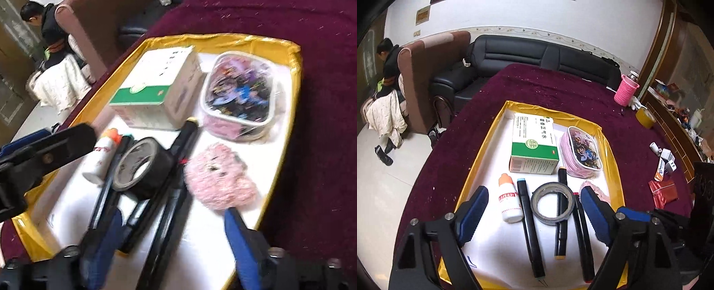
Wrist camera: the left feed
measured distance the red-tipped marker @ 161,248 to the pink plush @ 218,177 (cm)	7
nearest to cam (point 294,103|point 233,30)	point 294,103
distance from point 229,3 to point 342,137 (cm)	41
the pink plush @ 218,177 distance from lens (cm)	14
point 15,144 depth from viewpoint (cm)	14
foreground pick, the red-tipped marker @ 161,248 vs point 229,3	red-tipped marker @ 161,248
